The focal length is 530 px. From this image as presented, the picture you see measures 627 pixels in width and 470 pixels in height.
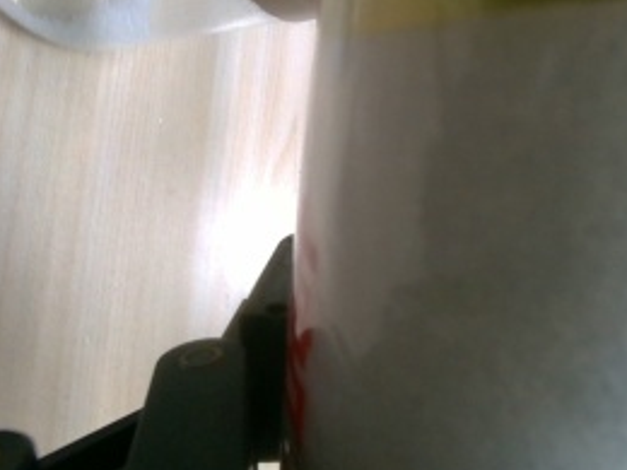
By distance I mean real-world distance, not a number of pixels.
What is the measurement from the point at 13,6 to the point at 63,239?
0.234 ft

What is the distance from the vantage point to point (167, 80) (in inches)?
8.80

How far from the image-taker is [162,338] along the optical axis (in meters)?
0.221

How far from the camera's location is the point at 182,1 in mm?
202

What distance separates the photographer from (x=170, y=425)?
0.070 m

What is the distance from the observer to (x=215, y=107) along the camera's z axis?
0.252 meters

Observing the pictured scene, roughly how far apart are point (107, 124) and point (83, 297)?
0.201 feet

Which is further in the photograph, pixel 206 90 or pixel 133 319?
pixel 206 90

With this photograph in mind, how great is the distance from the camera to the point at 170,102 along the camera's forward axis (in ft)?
0.736

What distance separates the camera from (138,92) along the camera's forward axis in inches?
8.27

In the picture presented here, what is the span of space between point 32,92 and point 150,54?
0.055 m

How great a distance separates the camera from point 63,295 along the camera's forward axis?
0.600ft

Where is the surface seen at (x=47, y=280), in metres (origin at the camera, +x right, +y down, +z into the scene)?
(-0.082, 0.014, 0.178)

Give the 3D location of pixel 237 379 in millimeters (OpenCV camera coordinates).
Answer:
(-11, 21, 79)

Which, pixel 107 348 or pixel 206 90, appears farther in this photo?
pixel 206 90

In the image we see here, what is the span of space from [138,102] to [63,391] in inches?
4.17

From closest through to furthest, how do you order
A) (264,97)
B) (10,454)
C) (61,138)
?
(10,454), (61,138), (264,97)

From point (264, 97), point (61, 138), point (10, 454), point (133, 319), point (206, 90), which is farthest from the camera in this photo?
point (264, 97)

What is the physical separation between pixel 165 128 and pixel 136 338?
0.274 ft

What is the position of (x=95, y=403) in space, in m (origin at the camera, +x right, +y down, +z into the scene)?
(-0.074, 0.058, 0.193)

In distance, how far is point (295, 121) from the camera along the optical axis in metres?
0.315

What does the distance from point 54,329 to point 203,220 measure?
81 millimetres
